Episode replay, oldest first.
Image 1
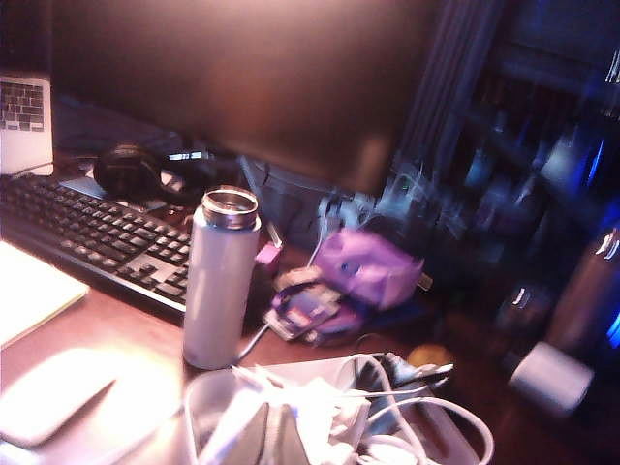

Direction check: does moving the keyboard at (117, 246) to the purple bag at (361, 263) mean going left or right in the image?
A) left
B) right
B) right
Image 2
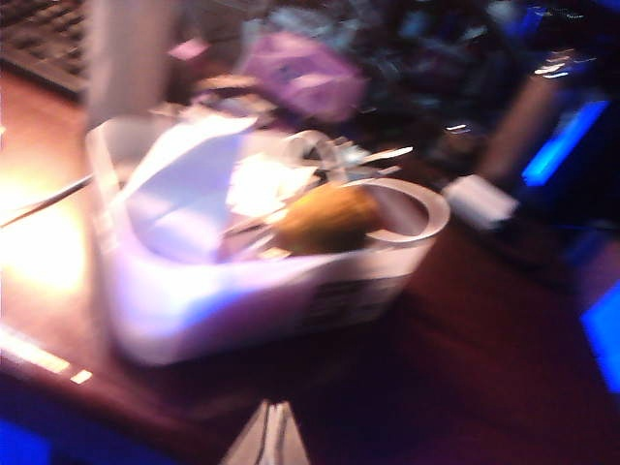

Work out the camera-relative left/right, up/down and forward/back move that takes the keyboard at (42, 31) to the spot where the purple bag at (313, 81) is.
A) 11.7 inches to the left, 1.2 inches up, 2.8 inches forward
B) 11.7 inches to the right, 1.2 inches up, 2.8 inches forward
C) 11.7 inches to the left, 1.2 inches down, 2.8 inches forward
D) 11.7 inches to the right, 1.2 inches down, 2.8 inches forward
D) 11.7 inches to the right, 1.2 inches down, 2.8 inches forward
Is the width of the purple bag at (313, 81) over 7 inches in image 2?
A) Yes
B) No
B) No
